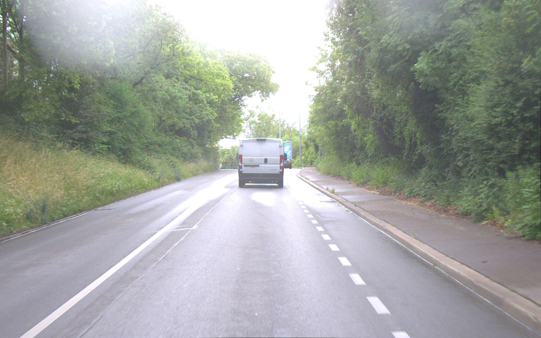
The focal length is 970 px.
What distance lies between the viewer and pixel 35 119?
34.3m

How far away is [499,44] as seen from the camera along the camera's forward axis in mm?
18629

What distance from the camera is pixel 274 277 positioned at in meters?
12.2

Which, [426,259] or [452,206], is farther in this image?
[452,206]

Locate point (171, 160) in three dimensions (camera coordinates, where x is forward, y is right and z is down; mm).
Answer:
(61467, -6211, -296)

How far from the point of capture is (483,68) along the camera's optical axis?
65.0 feet

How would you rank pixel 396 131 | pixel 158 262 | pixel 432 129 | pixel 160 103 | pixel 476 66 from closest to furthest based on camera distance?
pixel 158 262 → pixel 476 66 → pixel 432 129 → pixel 396 131 → pixel 160 103

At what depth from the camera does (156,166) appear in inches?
2078

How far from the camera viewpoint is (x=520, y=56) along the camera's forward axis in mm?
17923

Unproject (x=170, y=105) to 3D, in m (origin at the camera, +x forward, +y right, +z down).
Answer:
(66.34, -6.73, -4.08)

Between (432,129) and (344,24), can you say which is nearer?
(432,129)

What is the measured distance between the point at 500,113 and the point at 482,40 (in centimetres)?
383

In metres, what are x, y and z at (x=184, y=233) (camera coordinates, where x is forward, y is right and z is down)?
(18.81, -1.65, 1.32)

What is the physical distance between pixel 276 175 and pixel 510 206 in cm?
2454

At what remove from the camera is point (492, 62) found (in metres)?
20.1

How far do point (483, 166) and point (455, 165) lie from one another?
20.8ft

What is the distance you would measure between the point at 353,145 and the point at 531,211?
38.7 m

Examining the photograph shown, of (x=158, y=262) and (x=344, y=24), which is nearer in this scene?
(x=158, y=262)

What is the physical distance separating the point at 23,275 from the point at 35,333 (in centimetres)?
493

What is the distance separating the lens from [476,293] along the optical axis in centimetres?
1073

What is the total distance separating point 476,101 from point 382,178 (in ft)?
53.4

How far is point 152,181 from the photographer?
147ft

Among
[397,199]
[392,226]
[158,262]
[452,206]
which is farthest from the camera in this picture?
[397,199]
